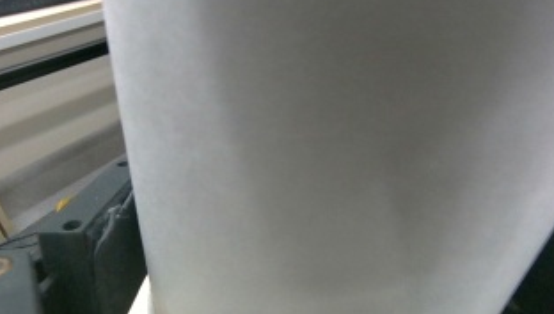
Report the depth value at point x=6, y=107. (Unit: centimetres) 127.3 cm
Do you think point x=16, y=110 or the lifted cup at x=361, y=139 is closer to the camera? the lifted cup at x=361, y=139
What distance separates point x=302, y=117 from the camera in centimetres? 4.2 cm
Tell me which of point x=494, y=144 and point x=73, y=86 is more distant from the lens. point x=73, y=86
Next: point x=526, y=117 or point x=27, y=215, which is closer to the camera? point x=526, y=117
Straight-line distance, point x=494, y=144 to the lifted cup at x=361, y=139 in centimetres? 1.5 cm
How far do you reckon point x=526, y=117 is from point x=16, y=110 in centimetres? 158.2 cm
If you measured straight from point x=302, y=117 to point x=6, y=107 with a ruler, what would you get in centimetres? 154.3 cm
